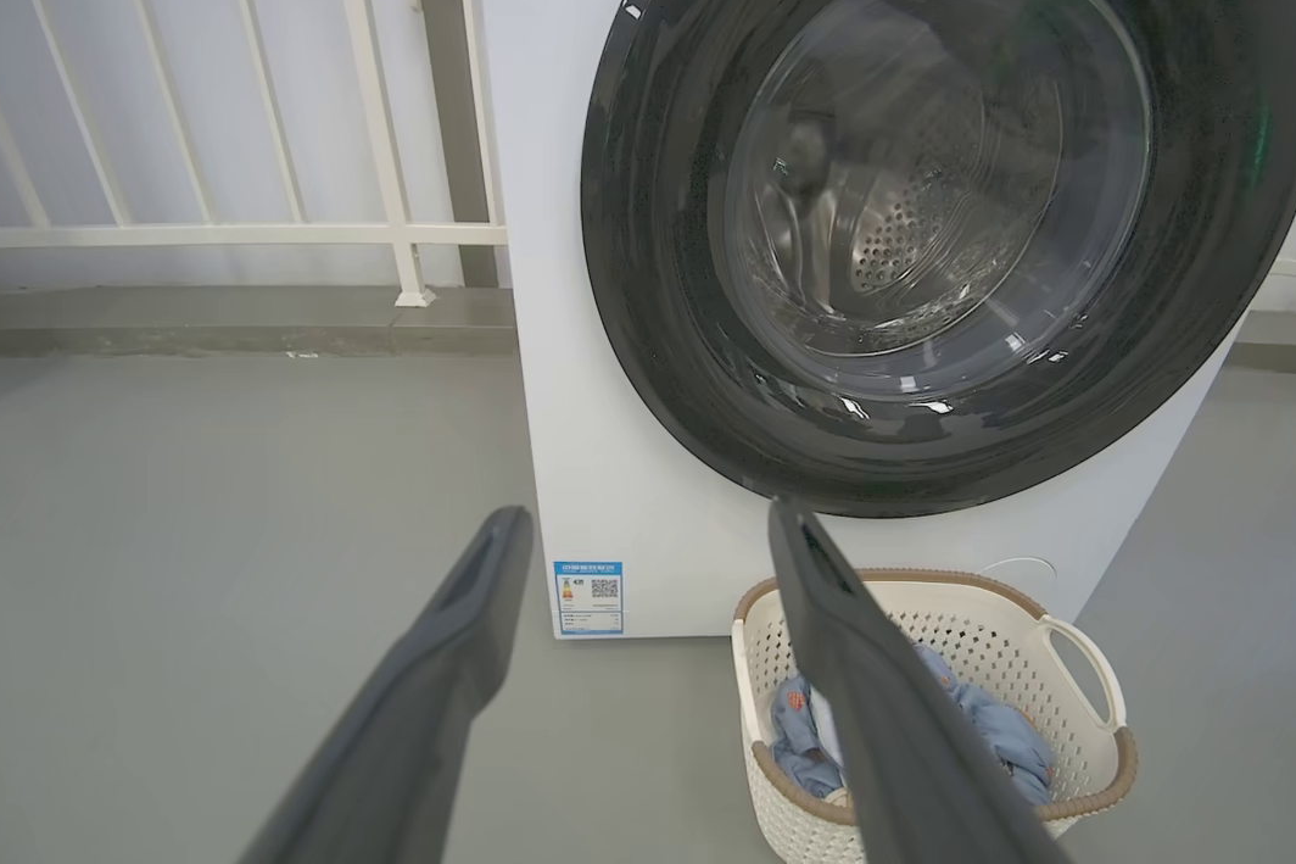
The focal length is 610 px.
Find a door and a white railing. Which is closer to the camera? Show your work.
Door: pixel (681, 354), depth: about 42.6 cm
White railing: pixel (195, 232), depth: about 114.8 cm
Comparison: 42.6 < 114.8
Closer to the camera: door
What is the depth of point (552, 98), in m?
0.355
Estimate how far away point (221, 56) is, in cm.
100.8
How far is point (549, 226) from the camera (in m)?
0.395
